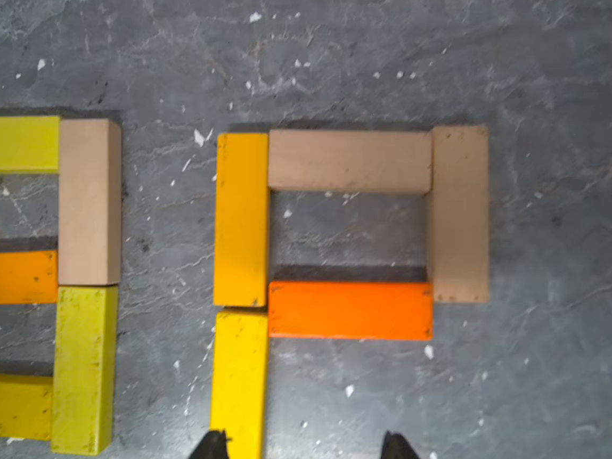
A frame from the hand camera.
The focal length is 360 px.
### distance camera the spot at pixel (x=13, y=99)
Use centimeters. Roughly is fine.
23 cm

### How far off is the spot at pixel (x=448, y=61) from whoever took this picture? Use centimeters. Roughly is fine.
21 cm

### How far is the spot at pixel (x=286, y=307) from me, looking through this camera? Use centimeters. Roughly is fine.
20 cm

